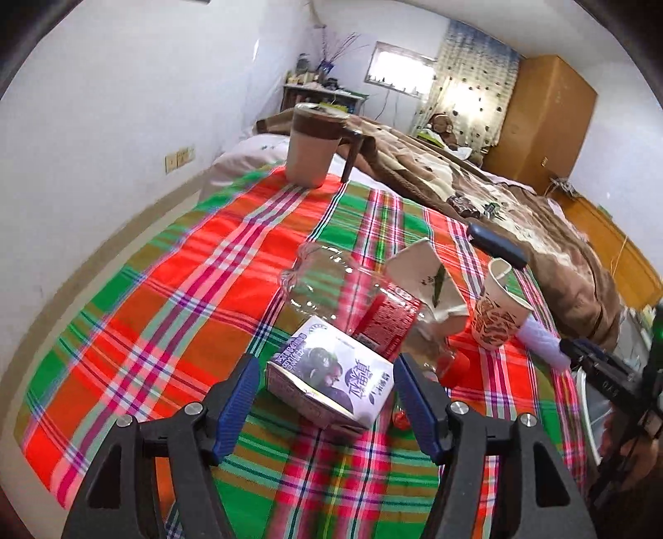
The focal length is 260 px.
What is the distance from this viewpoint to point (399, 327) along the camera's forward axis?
0.165 meters

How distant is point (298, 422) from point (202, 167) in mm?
1599

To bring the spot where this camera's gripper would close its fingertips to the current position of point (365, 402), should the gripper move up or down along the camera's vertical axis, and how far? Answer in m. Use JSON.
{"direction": "down", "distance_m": 0.028}

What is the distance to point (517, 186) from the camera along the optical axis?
4.927ft

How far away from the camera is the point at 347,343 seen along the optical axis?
15.9cm

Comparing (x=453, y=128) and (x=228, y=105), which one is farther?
(x=453, y=128)

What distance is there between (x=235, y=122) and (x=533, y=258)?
1.858 metres

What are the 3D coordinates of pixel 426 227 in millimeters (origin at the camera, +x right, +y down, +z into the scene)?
(161, -104, 390)

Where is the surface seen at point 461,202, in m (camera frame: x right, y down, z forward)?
(0.450, -0.300, 0.742)

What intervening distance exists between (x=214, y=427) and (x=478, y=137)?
3007mm

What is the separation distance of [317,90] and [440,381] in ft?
8.306

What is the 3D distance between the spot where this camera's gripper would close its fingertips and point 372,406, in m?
0.039

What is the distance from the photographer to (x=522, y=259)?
1.281ft

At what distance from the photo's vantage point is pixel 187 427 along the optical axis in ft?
0.201

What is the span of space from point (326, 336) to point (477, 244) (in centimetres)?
38.4

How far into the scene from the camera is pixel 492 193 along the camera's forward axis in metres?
1.164

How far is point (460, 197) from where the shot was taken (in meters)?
0.773

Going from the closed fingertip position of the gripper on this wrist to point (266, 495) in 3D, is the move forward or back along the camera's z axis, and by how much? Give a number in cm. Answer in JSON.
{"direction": "back", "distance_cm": 2.1}

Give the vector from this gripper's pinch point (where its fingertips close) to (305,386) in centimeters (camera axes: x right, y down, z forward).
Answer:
(-1.2, 1.8, 0.3)

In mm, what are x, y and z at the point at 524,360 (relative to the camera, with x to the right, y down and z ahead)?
(236, 84, 231)

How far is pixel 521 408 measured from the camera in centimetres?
18.4

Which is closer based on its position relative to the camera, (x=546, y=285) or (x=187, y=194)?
(x=546, y=285)

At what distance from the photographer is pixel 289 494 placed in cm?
11.4

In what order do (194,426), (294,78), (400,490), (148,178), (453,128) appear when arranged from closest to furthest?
(194,426) → (400,490) → (148,178) → (294,78) → (453,128)

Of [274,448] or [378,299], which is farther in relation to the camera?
[378,299]

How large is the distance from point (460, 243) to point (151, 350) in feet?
1.491

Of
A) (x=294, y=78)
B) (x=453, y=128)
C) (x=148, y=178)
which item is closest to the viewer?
(x=148, y=178)
